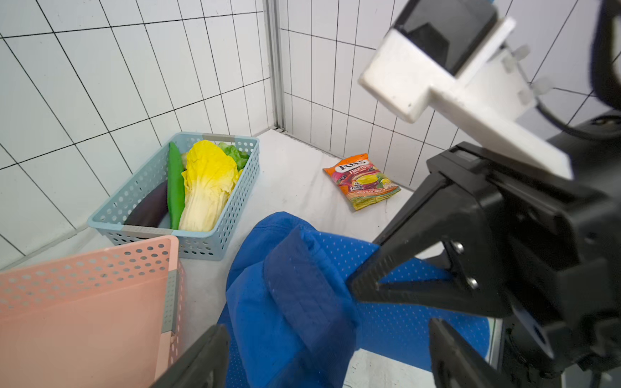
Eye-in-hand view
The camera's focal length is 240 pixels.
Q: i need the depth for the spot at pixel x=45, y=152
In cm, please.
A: The spot at pixel x=45, y=152 sits 42.4 cm from the camera.
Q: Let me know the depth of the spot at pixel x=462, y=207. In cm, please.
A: The spot at pixel x=462, y=207 sits 10.1 cm from the camera.
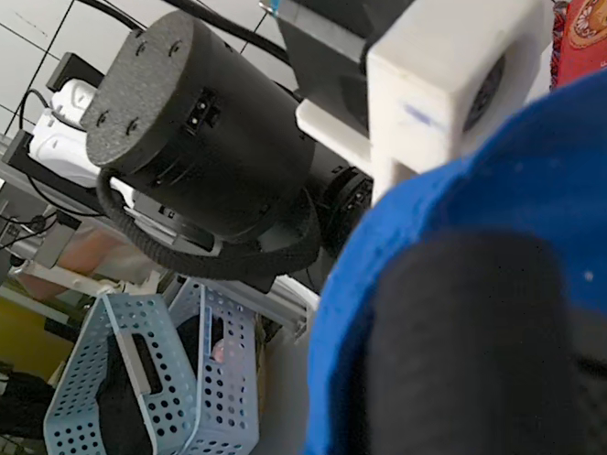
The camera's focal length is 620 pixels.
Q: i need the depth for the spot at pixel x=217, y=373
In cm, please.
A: The spot at pixel x=217, y=373 sits 76.5 cm from the camera.
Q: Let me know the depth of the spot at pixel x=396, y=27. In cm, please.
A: The spot at pixel x=396, y=27 sits 11.3 cm from the camera.
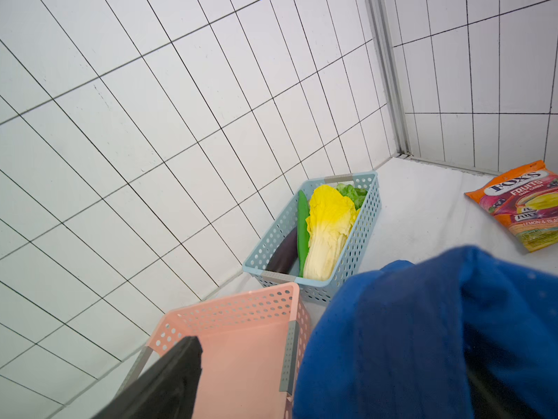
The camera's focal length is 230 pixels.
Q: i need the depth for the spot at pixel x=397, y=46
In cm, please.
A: The spot at pixel x=397, y=46 sits 53.7 cm from the camera.
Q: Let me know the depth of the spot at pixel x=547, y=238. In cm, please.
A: The spot at pixel x=547, y=238 sits 27.8 cm from the camera.
